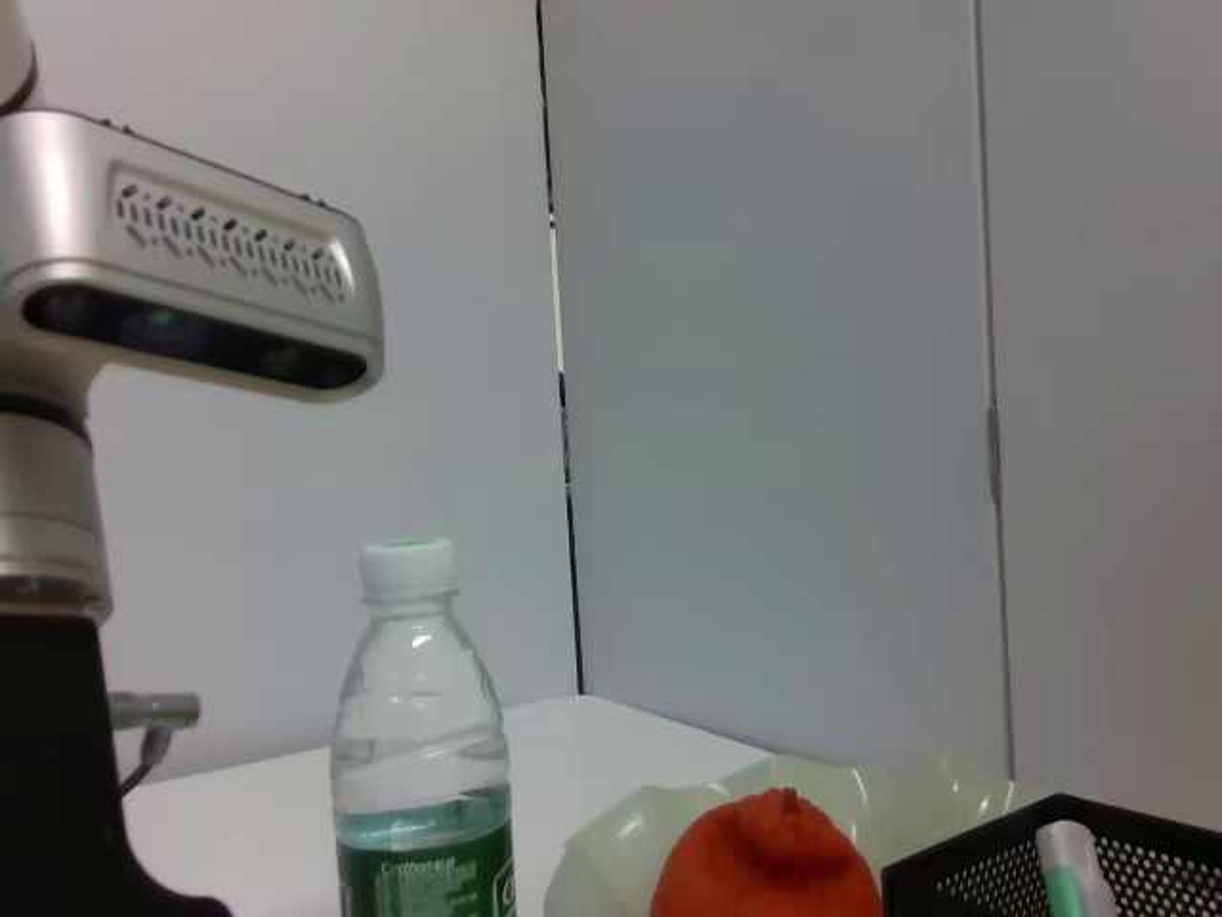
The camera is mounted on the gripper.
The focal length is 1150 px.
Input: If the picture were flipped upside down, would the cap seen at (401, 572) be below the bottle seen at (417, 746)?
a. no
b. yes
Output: b
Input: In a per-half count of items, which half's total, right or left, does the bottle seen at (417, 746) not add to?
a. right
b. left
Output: a
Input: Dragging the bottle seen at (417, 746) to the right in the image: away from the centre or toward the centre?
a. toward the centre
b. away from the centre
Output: a
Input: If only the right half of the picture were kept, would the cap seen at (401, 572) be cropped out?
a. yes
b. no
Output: a
